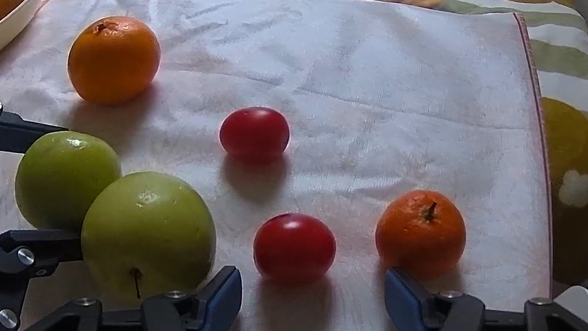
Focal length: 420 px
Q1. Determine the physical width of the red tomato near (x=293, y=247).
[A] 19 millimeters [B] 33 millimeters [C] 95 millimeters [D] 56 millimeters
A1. [B]

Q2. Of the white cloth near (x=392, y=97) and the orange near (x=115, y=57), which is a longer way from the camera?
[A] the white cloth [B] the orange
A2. [A]

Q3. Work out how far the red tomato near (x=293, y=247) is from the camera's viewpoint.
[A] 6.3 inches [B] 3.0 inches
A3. [A]

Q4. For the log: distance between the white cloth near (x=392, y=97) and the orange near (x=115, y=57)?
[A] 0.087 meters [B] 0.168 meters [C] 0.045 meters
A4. [B]

